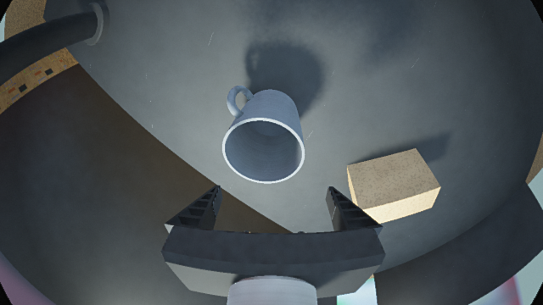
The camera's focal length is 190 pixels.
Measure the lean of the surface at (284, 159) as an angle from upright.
about 3 degrees
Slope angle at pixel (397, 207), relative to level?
about 0 degrees
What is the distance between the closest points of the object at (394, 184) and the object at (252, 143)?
about 13.2cm
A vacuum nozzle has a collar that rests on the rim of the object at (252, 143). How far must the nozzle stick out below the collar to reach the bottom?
about 10.0cm
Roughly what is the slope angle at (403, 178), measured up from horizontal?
about 90 degrees
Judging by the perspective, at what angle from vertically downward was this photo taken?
about 39 degrees
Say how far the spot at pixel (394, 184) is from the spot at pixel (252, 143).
about 25.0cm
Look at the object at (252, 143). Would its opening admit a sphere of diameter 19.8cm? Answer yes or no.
no
